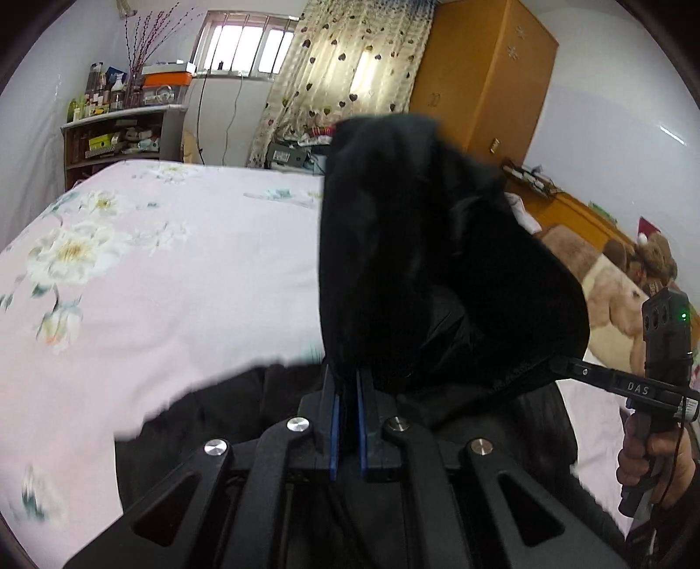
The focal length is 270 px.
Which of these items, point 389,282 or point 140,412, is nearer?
point 389,282

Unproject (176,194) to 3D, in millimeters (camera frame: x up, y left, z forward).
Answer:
(265, 419, 533)

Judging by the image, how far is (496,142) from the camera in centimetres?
110.9

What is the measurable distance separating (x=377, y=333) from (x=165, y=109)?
4.807 ft

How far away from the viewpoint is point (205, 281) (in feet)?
1.123

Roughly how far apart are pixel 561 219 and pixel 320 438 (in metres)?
1.527

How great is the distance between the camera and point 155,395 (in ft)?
0.662

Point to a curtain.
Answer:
(346,66)

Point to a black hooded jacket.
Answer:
(438, 272)

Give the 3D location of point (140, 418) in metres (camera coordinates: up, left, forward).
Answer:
(-0.109, 0.189, 0.177)

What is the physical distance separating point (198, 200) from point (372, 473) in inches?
25.98

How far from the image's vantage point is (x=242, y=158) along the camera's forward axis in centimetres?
150.1

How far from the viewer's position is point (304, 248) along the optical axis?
1.620ft

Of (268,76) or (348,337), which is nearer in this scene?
(348,337)

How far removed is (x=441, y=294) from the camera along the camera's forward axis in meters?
0.118

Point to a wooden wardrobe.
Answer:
(481, 79)

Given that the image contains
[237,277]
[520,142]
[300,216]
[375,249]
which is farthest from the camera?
[520,142]

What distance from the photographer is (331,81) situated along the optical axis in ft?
4.251

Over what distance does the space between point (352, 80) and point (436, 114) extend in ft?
2.005

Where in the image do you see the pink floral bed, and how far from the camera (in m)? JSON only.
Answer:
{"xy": [153, 280], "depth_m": 0.304}

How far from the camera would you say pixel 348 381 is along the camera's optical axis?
10.1 cm

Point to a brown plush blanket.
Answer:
(613,285)
